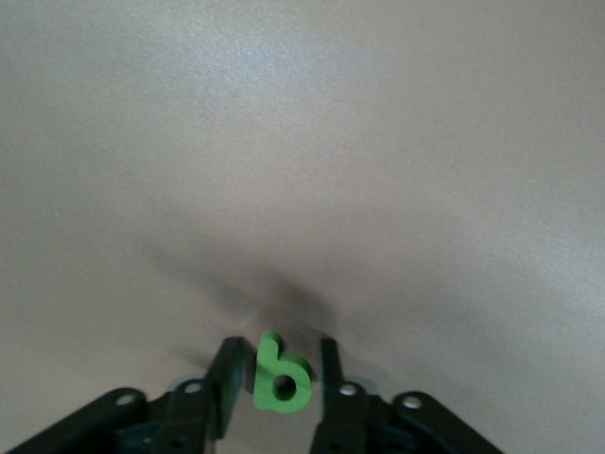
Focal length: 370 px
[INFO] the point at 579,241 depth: 14.4 centimeters
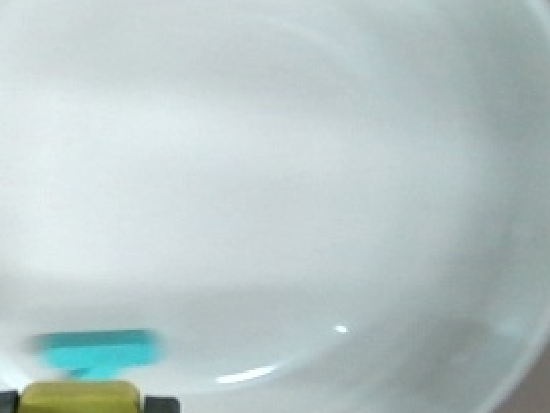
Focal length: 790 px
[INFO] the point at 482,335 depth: 24.5 centimeters
